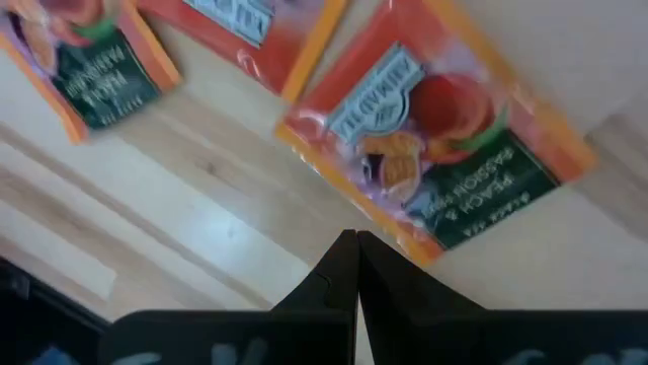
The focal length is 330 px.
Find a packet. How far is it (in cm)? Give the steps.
Location: (421, 128)
Endpoints: (345, 51), (520, 208)
Apparent size = √((520 − 345)² + (208 − 51)²) = 235 px
Physical size ≈ 7.3 cm
Distance = focal length × physical size ÷ apparent size = 330 × 7.3 ÷ 235 = 10.3 cm
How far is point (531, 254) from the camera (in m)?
0.115
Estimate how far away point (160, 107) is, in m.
0.125
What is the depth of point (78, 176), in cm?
15.4
